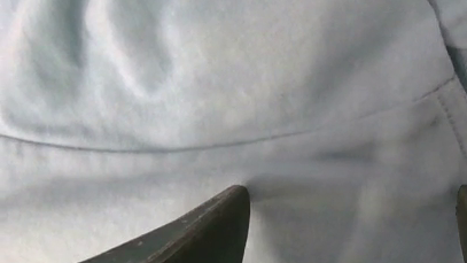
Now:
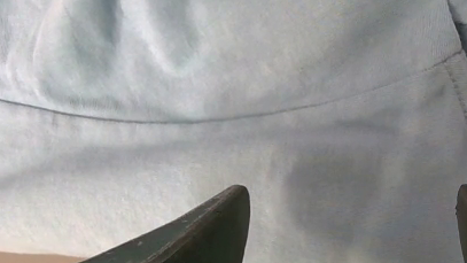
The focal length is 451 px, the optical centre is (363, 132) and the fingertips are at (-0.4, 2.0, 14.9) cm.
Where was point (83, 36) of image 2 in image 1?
[45, 60]
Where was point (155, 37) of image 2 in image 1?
[124, 60]
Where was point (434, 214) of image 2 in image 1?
[427, 249]
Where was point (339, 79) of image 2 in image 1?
[323, 107]
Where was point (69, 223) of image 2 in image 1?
[36, 261]
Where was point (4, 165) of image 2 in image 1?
out of view
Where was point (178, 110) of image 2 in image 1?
[152, 138]
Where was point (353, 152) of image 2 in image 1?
[339, 183]
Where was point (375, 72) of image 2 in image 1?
[362, 100]
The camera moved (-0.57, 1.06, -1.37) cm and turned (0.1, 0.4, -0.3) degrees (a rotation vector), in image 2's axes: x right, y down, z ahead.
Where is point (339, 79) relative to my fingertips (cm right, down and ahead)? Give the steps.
In image 1: (323, 107)
Lens distortion: small
With the camera's turn undone = (323, 107) rotated by (-0.1, -0.4, 0.3) degrees = (320, 108)
Parallax in y = 108 - 79 = 29 px
Pixels from centre = 108 - 132 = -24 px
Depth = (focal length · move down - pixels from centre · move ahead) / parallax = (451 · 1.06 - (-24) · (-1.37)) / 29 = (478.06 - 32.88) / 29 = 445.18 / 29 = 15.4 cm
Right of the camera = (x - centre x) · depth / focal length = (339 - 363) · 15.4 / 451 = -0.8 cm
Down from the camera = (y - centre y) · depth / focal length = (79 - 132) · 15.4 / 451 = -1.8 cm
From the fingertips = (right, down, depth) - fingertips = (-0.8, -1.8, 15.4) - (-0.4, 2.0, 14.9) = (-0.4, -3.8, 0.5) cm
Between the fingers? no
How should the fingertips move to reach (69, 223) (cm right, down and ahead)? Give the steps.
In image 1: (36, 261)
Lens distortion: small
With the camera's turn undone = (36, 261) rotated by (-0.1, -0.4, 0.3) degrees = (30, 261)
Parallax in x = 30 - 69 = -39 px
Pixels from centre = 30 - 363 = -333 px
Depth = (focal length · move right - pixels from centre · move ahead) / parallax = (451 · (-0.57) - (-333) · (-1.37)) / (-39) = (-257.07 - 456.21) / (-39) = -713.28 / (-39) = 18.3 cm
Right of the camera ≈ -12.1 cm
Down from the camera ≈ 3.7 cm
From the fingertips = (right, down, depth) - fingertips = (-12.1, 3.7, 18.3) - (-0.4, 2.0, 14.9) = (-11.7, 1.7, 3.4) cm
Between the fingers? no
